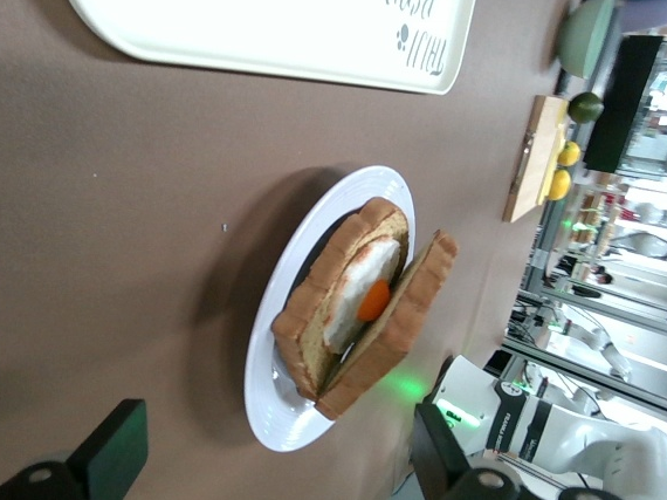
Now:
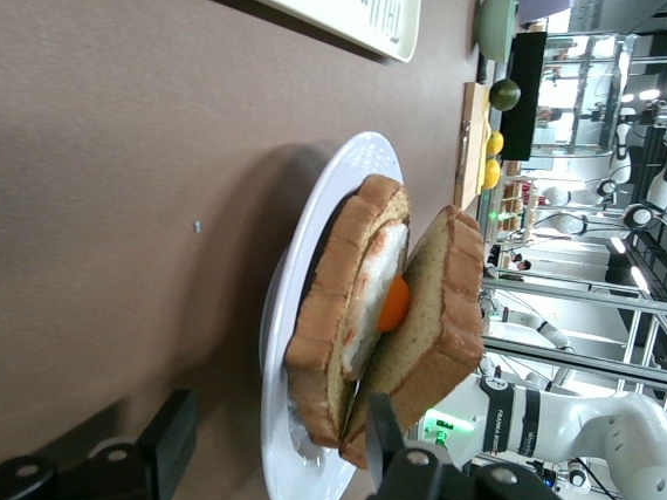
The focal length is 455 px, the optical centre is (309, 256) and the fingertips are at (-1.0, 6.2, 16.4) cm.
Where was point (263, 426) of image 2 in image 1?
[248, 372]
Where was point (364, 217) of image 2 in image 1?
[356, 232]
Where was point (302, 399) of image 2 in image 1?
[287, 358]
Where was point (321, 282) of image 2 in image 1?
[312, 277]
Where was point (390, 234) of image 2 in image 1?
[375, 248]
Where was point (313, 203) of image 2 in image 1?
[309, 218]
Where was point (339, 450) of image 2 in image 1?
[315, 402]
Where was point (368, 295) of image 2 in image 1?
[347, 292]
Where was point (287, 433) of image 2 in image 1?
[270, 381]
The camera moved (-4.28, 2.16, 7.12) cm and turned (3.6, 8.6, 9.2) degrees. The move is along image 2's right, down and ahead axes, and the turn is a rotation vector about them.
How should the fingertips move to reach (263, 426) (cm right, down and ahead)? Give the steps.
Same point in image 1: (248, 372)
Lens distortion: small
Without the rotation = (248, 372) rotated by (-3.6, -8.6, -9.2) degrees = (198, 421)
Disparity in x = 198 - 263 = -65 px
Pixels from centre = 198 - 309 = -111 px
Depth = (focal length * move right - pixels from centre * move ahead) / disparity = (455 * (-4.28) - (-111) * 7.12) / (-65) = (-1947.4 - (-790.32)) / (-65) = -1157.08 / (-65) = 17.8 cm
Right of the camera = (x - centre x) * depth / focal length = (263 - 309) * 17.8 / 455 = -1.8 cm
Down from the camera = (y - centre y) * depth / focal length = (426 - 256) * 17.8 / 455 = 6.7 cm
Offset = (right, down, depth) - fingertips = (-1.8, 6.7, 17.8) - (-1.0, 6.2, 16.4) = (-0.8, 0.5, 1.4) cm
Would closing now pinch that exact spot? maybe
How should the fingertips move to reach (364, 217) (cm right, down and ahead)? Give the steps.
Same point in image 1: (356, 232)
Lens distortion: small
Without the rotation = (356, 232) rotated by (-3.6, -8.6, -9.2) degrees = (286, 259)
Disparity in x = 286 - 364 = -78 px
Pixels from centre = 286 - 309 = -23 px
Depth = (focal length * move right - pixels from centre * move ahead) / disparity = (455 * (-4.28) - (-23) * 7.12) / (-78) = (-1947.4 - (-163.76)) / (-78) = -1783.64 / (-78) = 22.9 cm
Right of the camera = (x - centre x) * depth / focal length = (364 - 309) * 22.9 / 455 = 2.8 cm
Down from the camera = (y - centre y) * depth / focal length = (217 - 256) * 22.9 / 455 = -2.0 cm
Offset = (right, down, depth) - fingertips = (2.8, -2.0, 22.9) - (-1.0, 6.2, 16.4) = (3.8, -8.2, 6.5) cm
Would closing now pinch that exact spot? no
